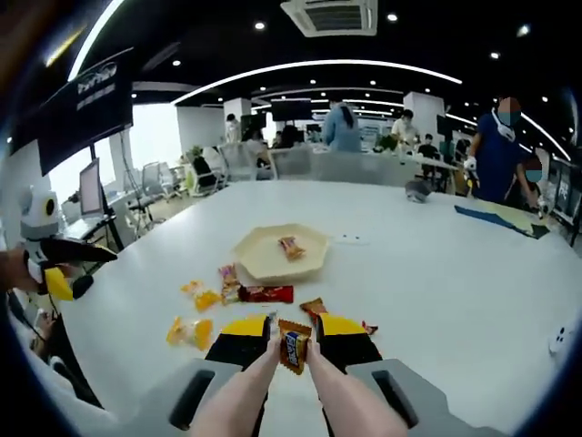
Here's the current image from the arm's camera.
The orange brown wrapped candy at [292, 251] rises 1.1 inches from the tabletop.
